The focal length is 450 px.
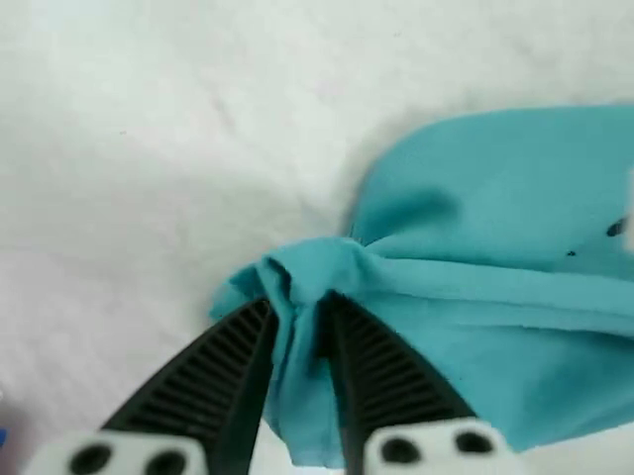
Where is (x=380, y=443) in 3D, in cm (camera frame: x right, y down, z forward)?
(1.1, 3.4, 7.4)

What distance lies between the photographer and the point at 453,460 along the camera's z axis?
7.1 centimetres

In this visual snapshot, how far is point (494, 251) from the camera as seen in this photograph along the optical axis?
0.144 meters

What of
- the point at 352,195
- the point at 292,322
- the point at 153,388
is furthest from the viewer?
the point at 352,195

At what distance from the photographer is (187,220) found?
0.519 feet

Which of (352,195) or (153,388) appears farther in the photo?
(352,195)

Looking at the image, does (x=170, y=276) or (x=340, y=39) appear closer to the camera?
(x=340, y=39)

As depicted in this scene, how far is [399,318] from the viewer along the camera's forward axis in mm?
152

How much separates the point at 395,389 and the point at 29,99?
14.1 centimetres

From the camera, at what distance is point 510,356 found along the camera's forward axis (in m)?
0.161

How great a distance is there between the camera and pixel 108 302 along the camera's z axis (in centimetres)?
17.1

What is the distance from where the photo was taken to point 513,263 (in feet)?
0.480

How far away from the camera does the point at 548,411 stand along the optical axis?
162mm

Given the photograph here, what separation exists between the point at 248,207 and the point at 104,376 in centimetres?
9.7

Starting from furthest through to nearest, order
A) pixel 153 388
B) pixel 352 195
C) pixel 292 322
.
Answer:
pixel 352 195, pixel 292 322, pixel 153 388

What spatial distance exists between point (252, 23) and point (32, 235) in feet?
0.352

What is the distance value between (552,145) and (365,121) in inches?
2.27

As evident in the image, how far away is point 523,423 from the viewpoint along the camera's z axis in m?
0.164

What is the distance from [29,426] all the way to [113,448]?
0.528ft

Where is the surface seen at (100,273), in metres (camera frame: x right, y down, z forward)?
(-0.080, 0.013, 0.166)

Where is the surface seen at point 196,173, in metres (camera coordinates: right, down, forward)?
(-0.041, -0.022, 0.152)

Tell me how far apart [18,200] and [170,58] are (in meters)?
0.074

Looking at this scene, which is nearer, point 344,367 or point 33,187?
point 344,367
